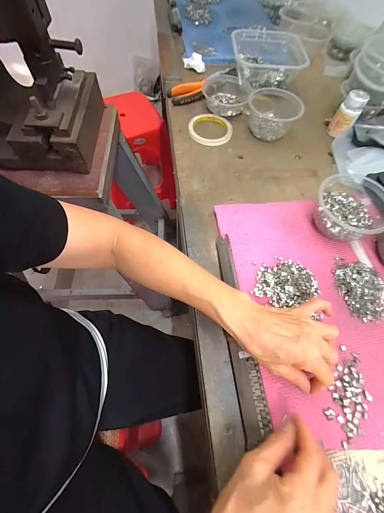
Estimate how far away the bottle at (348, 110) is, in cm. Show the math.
Edge pixels: (363, 91), (331, 137)
Real size: about 12.5 cm
Size in pixels = sqrt((363 - 331)^2 + (137 - 91)^2) = 56 px
Focal length: about 230 px
Distance from the camera = focal length * real size / size in pixels = 230 * 12.5 / 56 = 51.3 cm
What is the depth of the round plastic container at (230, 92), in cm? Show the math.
Edge pixels: (201, 91), (252, 91)
Real size: about 12.2 cm
Size in pixels = 252 - 201 = 51 px
Distance from the camera = focal length * real size / size in pixels = 230 * 12.2 / 51 = 55.0 cm
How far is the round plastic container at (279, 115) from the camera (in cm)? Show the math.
Edge pixels: (249, 109), (304, 109)
Real size: about 12.7 cm
Size in pixels = 304 - 249 = 55 px
Distance from the camera = focal length * real size / size in pixels = 230 * 12.7 / 55 = 53.1 cm
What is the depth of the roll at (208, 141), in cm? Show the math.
Edge pixels: (188, 130), (232, 130)
Real size: about 10.2 cm
Size in pixels = 232 - 188 = 44 px
Distance from the camera = focal length * real size / size in pixels = 230 * 10.2 / 44 = 53.3 cm
